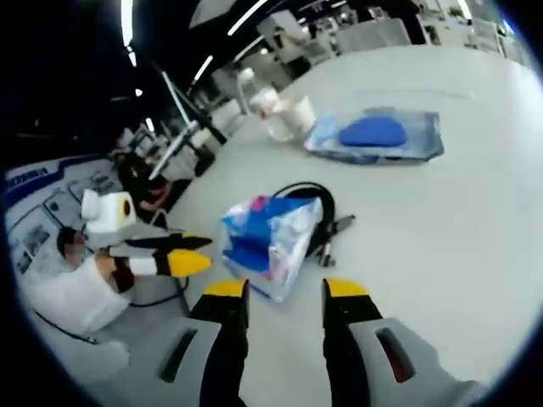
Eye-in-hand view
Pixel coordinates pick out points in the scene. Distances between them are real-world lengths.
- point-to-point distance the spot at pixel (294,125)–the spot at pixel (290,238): 8.7 inches
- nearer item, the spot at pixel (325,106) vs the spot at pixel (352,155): the spot at pixel (352,155)
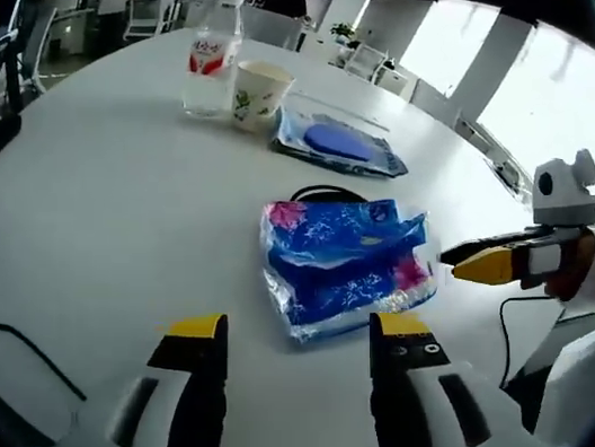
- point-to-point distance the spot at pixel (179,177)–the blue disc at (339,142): 9.1 inches
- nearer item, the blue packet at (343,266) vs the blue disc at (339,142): the blue packet
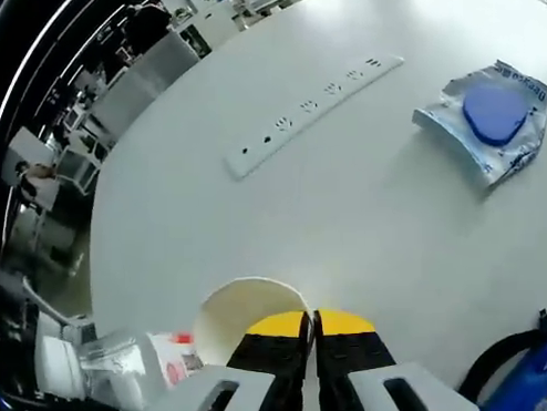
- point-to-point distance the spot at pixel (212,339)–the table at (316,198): 6.2 inches
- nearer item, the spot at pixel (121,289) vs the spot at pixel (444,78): the spot at pixel (444,78)
